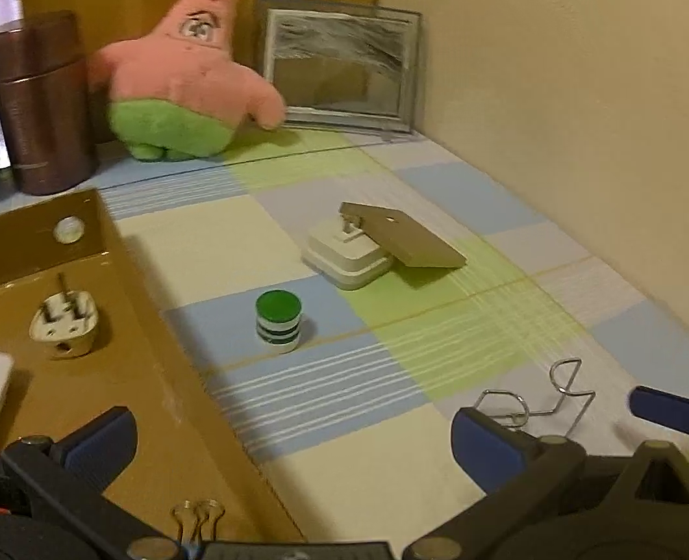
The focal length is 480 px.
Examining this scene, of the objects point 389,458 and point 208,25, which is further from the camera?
point 208,25

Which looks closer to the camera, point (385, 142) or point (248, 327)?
point (248, 327)

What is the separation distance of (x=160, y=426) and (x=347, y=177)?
0.360m

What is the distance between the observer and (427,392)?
0.314 m

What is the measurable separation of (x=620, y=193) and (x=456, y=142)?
0.816ft

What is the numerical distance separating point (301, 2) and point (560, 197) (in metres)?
0.410

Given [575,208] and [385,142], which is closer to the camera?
[575,208]

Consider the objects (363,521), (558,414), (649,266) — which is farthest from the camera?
(649,266)

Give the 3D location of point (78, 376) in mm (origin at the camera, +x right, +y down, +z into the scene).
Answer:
(-175, 64, 282)

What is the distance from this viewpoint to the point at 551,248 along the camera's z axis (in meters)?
0.476

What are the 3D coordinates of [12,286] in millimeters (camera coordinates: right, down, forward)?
(-275, 4, 336)

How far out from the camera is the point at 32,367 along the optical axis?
10.99 inches

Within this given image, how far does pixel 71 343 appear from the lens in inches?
11.20

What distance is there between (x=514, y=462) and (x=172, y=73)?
493 millimetres

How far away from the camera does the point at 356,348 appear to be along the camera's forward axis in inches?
13.33

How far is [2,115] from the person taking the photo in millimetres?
400

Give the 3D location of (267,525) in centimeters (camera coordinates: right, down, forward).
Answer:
(-3.4, 11.5, 20.4)

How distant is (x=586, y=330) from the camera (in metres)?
0.383

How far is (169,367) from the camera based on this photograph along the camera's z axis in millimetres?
275

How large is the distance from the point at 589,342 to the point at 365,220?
0.713 ft

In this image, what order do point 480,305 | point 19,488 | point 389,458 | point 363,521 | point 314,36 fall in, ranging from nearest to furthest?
point 19,488
point 363,521
point 389,458
point 480,305
point 314,36

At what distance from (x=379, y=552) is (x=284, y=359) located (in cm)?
26.7

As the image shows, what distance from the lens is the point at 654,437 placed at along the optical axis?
0.972ft
